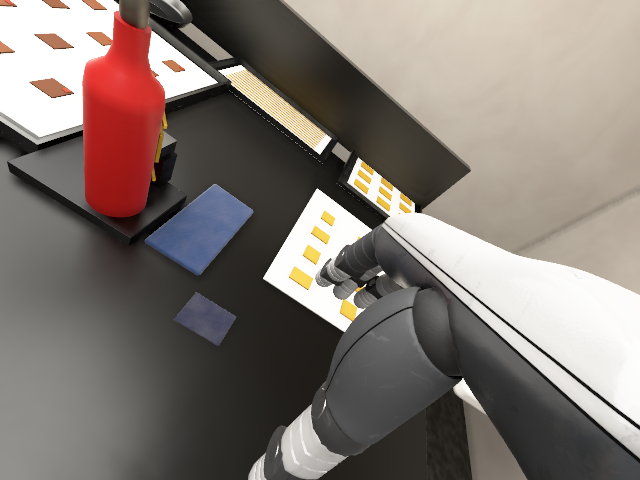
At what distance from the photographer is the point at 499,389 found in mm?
70

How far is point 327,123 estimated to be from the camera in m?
1.228

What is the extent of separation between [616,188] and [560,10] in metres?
1.134

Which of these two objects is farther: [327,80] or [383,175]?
[383,175]

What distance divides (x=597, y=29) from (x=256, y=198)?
6.187 feet

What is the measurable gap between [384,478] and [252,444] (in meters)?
0.276

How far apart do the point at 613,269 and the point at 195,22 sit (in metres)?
2.474

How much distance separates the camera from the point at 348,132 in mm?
1227

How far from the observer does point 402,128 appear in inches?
45.50

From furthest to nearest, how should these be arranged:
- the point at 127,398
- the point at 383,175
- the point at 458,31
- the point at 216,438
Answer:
the point at 458,31 > the point at 383,175 > the point at 216,438 > the point at 127,398

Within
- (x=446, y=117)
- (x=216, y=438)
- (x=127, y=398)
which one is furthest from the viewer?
(x=446, y=117)

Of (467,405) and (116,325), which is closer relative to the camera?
(116,325)

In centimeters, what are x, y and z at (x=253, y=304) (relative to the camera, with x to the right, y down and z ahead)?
(-14.0, 13.5, 56.7)

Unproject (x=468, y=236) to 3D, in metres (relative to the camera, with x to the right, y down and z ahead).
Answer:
(0.062, -0.001, 0.112)

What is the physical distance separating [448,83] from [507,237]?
125.4 cm

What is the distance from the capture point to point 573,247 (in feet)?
5.933

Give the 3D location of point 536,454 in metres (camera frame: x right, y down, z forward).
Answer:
(0.051, 0.050, 0.063)

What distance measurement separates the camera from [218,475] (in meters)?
0.387

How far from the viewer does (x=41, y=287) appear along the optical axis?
0.396 metres

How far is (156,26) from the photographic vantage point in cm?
91.3

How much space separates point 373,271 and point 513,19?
6.148ft

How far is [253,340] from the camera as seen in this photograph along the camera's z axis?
0.524 meters

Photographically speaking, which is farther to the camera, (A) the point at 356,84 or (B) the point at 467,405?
(B) the point at 467,405
